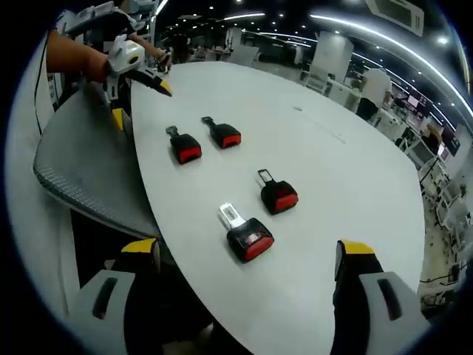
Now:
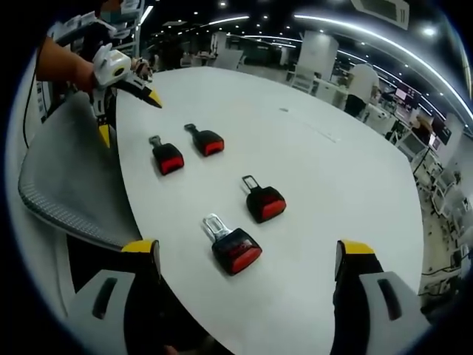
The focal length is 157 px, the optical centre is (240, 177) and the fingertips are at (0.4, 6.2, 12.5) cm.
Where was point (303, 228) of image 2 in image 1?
[314, 223]
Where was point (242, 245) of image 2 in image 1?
[256, 233]
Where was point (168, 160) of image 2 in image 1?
[186, 150]
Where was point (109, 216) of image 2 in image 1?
[125, 200]
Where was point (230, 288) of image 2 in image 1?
[242, 275]
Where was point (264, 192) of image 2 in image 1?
[278, 186]
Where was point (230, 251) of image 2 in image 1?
[244, 239]
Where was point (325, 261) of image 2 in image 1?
[329, 257]
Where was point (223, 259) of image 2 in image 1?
[237, 247]
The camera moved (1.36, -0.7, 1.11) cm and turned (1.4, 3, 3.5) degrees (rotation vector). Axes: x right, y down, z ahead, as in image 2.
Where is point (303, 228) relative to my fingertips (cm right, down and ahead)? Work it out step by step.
In image 1: (314, 223)
Lens distortion: too large to triangulate
Depth by eye ≈ 23.9 cm
Right of the camera ≈ 10.6 cm
Down from the camera ≈ 8.7 cm
Offset = (right, down, depth) − fingertips = (10.6, 8.7, 23.9) − (0.4, 6.2, 12.5) = (10.2, 2.5, 11.4) cm
Between the fingers? no
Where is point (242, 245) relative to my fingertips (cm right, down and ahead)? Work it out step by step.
In image 1: (256, 233)
Lens distortion: too large to triangulate
Depth by eye ≈ 18.3 cm
Right of the camera ≈ 0.3 cm
Down from the camera ≈ 8.5 cm
Offset = (right, down, depth) − fingertips = (0.3, 8.5, 18.3) − (0.4, 6.2, 12.5) = (-0.1, 2.3, 5.8) cm
Between the fingers? no
